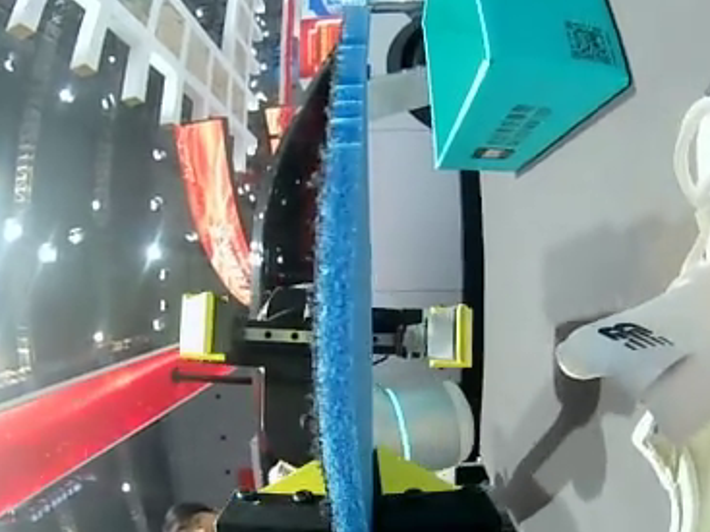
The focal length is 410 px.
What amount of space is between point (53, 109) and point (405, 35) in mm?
4966

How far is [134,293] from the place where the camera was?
568.5 centimetres

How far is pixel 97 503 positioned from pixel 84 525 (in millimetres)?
406

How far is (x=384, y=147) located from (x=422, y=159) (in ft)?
0.851

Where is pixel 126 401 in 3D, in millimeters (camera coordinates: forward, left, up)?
(4925, 3244, -1847)

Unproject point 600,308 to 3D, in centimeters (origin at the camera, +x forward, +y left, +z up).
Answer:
(38.1, -26.3, -4.0)

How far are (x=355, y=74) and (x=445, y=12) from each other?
646mm

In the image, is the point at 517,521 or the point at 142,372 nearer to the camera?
the point at 517,521

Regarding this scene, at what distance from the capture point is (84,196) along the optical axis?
16.139 feet

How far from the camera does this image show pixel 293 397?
0.740 ft

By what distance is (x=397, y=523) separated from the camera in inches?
2.88

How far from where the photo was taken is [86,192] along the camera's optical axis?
4.942 m

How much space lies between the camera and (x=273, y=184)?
262.3 cm

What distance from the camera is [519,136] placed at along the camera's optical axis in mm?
464

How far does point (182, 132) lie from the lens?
6383 mm

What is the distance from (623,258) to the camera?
1.095ft

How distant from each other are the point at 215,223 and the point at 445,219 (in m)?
4.716

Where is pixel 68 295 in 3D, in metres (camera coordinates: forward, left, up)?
(4.605, 3.905, -0.304)

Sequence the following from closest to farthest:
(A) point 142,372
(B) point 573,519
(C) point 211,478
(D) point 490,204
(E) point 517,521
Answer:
(B) point 573,519 < (E) point 517,521 < (D) point 490,204 < (A) point 142,372 < (C) point 211,478

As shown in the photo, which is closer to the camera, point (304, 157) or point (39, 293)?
point (304, 157)

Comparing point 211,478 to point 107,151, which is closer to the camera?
point 107,151

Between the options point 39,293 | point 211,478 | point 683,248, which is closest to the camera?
point 683,248

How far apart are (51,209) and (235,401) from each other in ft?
13.386
